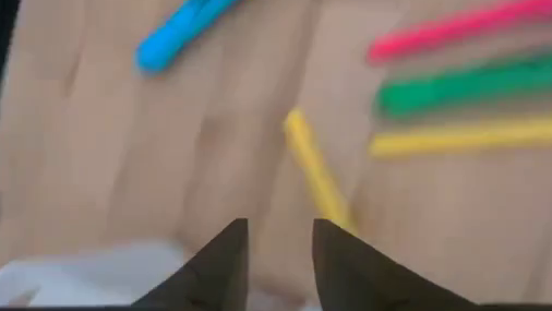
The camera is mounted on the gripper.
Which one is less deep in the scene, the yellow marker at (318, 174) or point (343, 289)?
point (343, 289)
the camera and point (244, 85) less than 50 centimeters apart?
yes
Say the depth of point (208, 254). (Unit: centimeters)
8 centimeters
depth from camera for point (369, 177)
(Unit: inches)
7 inches
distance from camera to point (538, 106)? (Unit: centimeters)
18 centimeters
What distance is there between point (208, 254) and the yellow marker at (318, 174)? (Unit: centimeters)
12 centimeters
